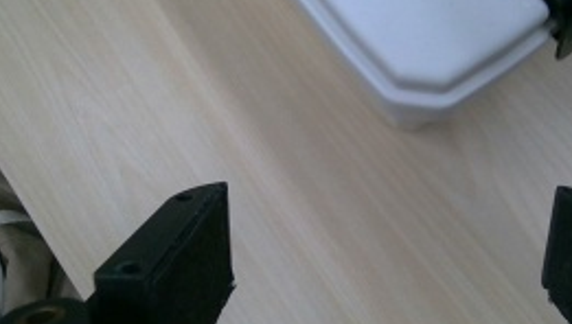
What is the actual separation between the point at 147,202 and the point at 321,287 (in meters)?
0.121

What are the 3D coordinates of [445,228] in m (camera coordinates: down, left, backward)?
(0.040, -0.096, -0.275)

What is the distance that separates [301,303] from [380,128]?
0.383ft

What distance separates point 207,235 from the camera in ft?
0.294

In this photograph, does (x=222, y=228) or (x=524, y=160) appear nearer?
(x=222, y=228)

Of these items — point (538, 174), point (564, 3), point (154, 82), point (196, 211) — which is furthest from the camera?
point (154, 82)

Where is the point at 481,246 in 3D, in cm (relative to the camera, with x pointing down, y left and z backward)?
(5.0, -11.6, -27.0)

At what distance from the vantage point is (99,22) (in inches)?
12.84

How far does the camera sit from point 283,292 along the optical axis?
11.38 inches

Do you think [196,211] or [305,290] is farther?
[305,290]

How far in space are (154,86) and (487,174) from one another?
21.5 cm

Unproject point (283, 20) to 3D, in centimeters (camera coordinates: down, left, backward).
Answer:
(-8.8, 0.1, -30.3)

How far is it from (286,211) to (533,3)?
189 millimetres

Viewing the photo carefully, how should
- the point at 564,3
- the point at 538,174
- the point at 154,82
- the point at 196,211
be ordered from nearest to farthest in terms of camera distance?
the point at 196,211, the point at 564,3, the point at 538,174, the point at 154,82

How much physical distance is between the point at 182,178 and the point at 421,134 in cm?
15.1

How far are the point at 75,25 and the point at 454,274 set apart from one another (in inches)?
11.37

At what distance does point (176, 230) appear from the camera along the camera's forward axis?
8.2 cm

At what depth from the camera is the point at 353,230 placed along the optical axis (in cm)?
28.5

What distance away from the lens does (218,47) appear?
0.310m

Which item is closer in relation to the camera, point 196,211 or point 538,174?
point 196,211

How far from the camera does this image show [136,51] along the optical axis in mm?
320

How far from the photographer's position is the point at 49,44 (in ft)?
1.087

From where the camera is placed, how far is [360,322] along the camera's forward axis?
279mm
